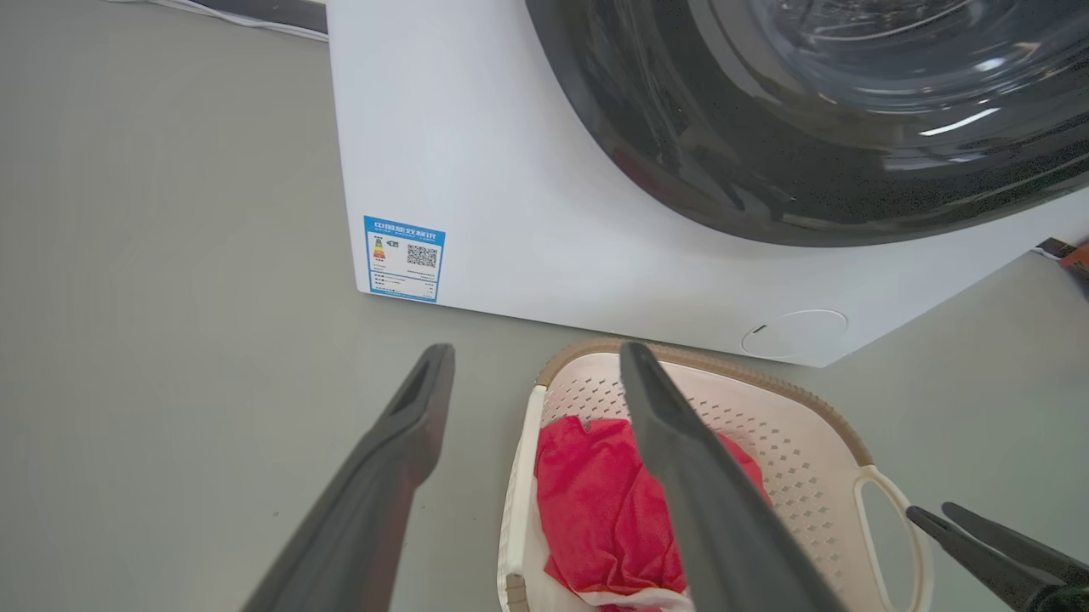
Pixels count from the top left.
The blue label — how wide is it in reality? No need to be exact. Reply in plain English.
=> 0.07 meters
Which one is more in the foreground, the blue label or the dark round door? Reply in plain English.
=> The dark round door, I think.
